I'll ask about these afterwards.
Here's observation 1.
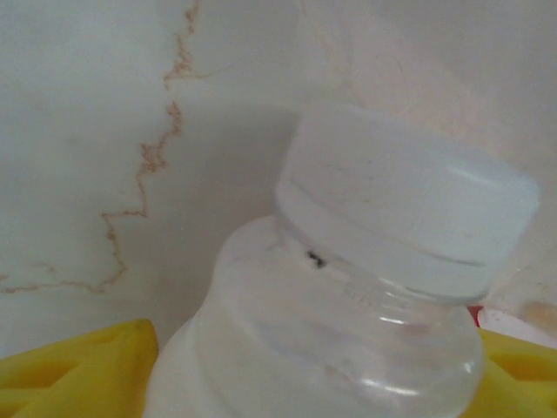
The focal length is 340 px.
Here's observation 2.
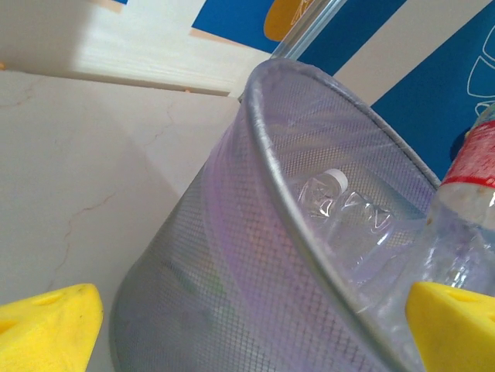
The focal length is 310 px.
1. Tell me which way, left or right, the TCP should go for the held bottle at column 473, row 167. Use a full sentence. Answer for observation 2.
The held bottle at column 473, row 167 lies to the gripper's right.
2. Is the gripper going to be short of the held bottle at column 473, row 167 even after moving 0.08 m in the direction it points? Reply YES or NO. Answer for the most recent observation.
YES
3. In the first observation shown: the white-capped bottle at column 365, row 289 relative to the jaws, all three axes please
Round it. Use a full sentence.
The move that takes the tool tip to the white-capped bottle at column 365, row 289, in its own frame, is 0.02 m to the right, 0.03 m up and 0.02 m back.
